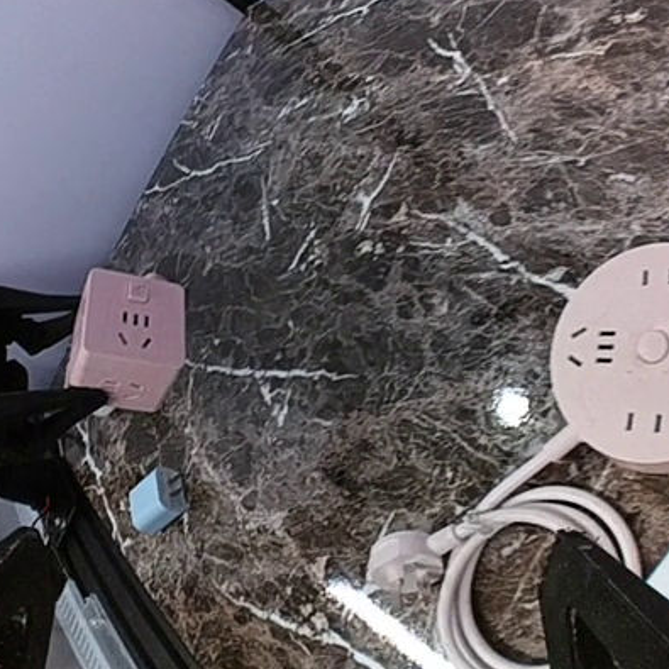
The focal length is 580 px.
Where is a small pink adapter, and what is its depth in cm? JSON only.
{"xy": [129, 344], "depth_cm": 30.6}
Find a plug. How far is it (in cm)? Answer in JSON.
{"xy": [403, 564], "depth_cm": 25.5}
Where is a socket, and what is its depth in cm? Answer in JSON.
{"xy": [659, 344], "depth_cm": 21.3}
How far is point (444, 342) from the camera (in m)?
0.34
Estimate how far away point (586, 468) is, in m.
0.24
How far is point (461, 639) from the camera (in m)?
0.23
